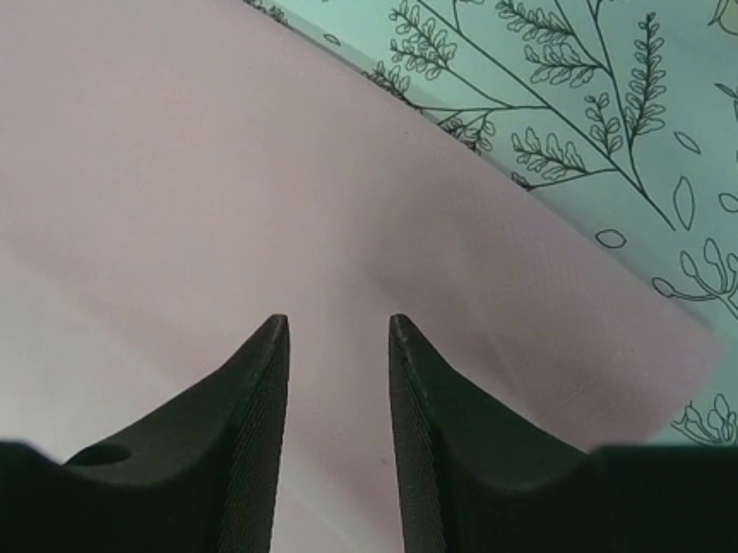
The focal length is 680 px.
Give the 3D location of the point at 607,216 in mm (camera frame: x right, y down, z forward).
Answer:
(54, -14, 154)

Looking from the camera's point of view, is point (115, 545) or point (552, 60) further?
point (552, 60)

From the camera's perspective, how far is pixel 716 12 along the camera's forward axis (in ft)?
0.44

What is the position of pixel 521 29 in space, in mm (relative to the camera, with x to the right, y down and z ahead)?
(34, -55, 148)

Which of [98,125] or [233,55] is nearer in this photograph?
[233,55]

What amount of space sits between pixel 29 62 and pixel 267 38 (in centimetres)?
8.4

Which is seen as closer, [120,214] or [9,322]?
[120,214]

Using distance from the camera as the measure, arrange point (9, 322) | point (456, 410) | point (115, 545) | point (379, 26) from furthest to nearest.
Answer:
point (9, 322), point (379, 26), point (456, 410), point (115, 545)

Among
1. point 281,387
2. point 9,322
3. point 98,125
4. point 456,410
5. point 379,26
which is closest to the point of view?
point 456,410

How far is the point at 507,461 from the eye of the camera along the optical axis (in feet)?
0.24

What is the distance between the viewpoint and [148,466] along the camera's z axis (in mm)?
69

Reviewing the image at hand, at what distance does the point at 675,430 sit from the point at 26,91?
0.678ft

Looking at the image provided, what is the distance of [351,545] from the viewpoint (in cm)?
20.9

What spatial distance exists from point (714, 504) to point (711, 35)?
13.1cm

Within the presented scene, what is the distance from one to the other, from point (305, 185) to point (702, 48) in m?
0.10

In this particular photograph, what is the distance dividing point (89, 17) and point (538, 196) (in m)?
0.14

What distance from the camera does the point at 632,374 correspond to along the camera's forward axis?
163 mm

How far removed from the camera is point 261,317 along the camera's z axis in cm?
19.6

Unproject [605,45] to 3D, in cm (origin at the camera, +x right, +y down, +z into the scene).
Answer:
(5.1, -5.0, 14.4)

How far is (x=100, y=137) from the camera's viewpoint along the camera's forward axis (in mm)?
198

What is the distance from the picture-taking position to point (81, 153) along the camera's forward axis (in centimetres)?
20.2

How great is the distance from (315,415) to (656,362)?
0.308ft

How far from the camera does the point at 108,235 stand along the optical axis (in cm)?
20.8
